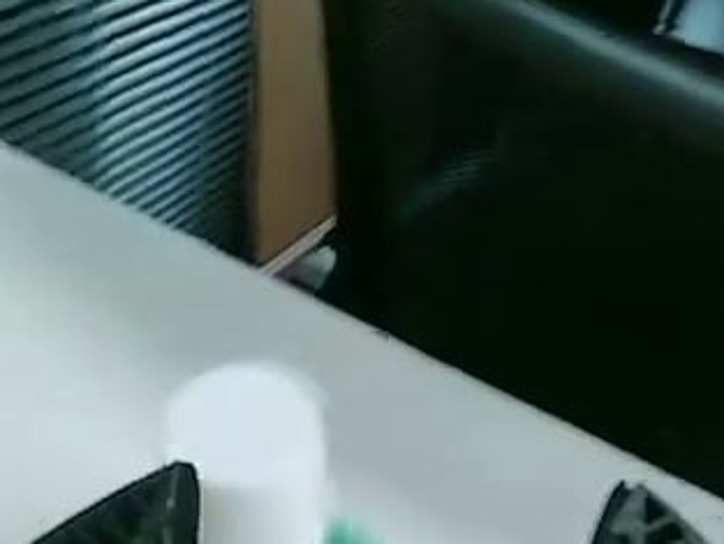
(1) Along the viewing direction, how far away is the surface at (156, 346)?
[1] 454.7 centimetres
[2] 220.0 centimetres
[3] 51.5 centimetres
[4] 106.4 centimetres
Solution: [3] 51.5 centimetres
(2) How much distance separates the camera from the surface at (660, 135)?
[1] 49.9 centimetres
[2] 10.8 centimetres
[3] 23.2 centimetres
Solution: [1] 49.9 centimetres
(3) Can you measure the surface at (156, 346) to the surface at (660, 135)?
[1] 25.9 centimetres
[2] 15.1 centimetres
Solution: [1] 25.9 centimetres
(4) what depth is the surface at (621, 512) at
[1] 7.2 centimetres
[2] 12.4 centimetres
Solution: [2] 12.4 centimetres
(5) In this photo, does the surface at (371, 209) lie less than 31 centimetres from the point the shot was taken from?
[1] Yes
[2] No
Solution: [2] No
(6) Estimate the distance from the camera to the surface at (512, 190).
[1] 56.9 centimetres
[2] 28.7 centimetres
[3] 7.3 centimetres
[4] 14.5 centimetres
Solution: [1] 56.9 centimetres
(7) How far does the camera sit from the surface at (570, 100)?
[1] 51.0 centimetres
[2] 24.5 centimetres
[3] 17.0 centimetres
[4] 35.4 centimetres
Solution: [1] 51.0 centimetres
